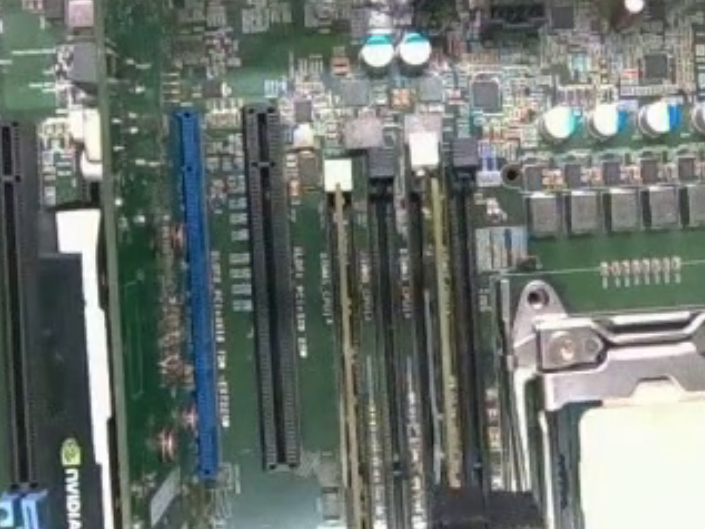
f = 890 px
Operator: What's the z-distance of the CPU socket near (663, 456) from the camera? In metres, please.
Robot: about 0.222 metres
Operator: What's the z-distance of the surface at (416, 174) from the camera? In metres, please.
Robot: about 0.216 metres
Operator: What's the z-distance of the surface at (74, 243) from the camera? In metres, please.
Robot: about 0.161 metres
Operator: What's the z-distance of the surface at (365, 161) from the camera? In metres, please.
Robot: about 0.221 metres
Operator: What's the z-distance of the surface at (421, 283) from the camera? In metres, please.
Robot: about 0.226 metres
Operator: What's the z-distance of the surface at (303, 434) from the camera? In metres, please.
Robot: about 0.230 metres
